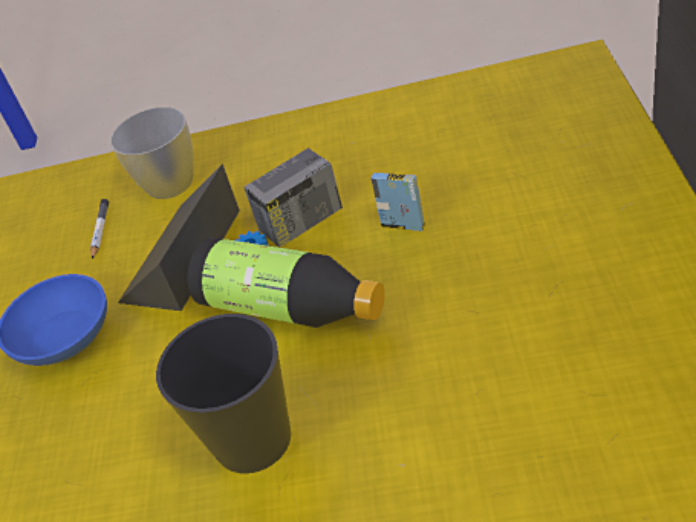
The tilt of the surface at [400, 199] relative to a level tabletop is 90°.
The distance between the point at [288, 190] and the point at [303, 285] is 12.4 cm.
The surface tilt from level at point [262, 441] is 82°.
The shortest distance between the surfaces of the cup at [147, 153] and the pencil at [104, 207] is 3.7 cm.
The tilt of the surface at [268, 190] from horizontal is 1°.
